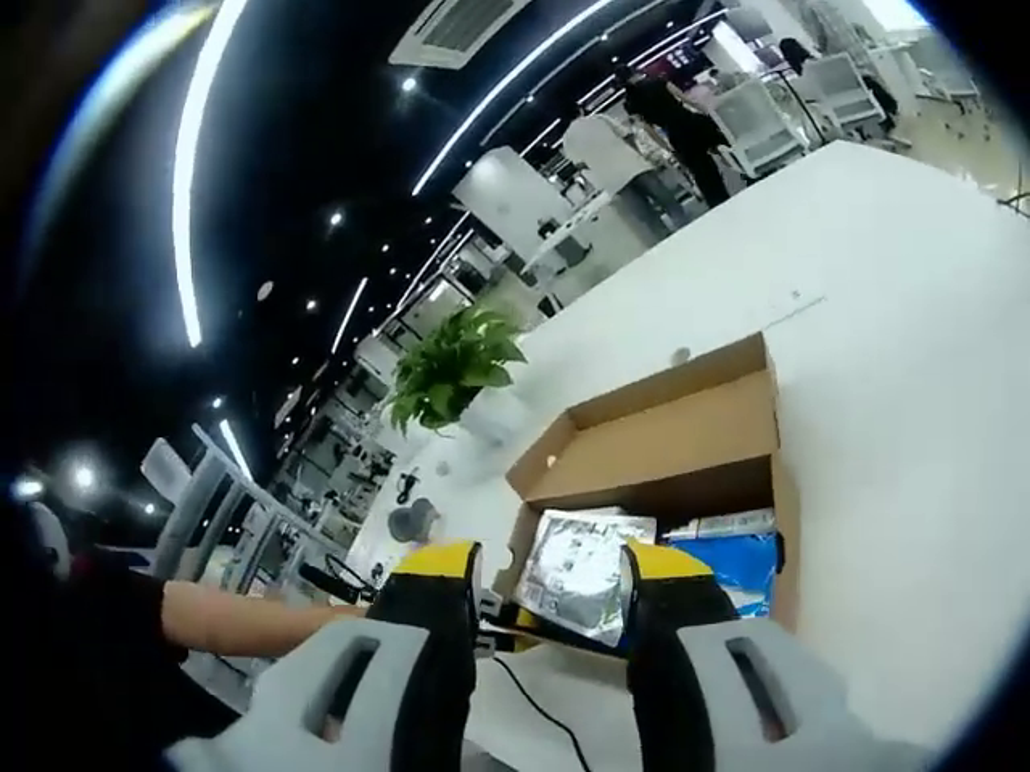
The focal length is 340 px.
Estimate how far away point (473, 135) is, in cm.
373.4
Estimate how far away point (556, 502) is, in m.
0.360
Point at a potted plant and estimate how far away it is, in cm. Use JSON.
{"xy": [459, 362], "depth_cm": 69.5}
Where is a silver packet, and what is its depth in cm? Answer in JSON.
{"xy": [576, 566], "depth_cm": 29.6}
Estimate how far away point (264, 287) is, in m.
2.252
